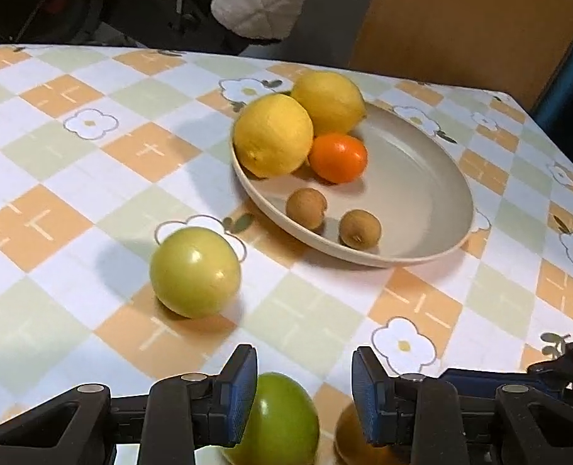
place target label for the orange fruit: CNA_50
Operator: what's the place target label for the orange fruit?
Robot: CNA_50
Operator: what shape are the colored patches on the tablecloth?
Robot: They're squares laid out in a checkered pattern.
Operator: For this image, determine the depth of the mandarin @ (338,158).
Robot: Approx. 33.7 cm
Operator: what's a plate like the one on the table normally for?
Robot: It's normally used for holding or serving food.
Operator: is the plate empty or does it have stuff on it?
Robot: It has several pieces of fruit on it, with part of the plate still clear.
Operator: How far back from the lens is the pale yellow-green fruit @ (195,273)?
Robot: Approx. 22.5 cm
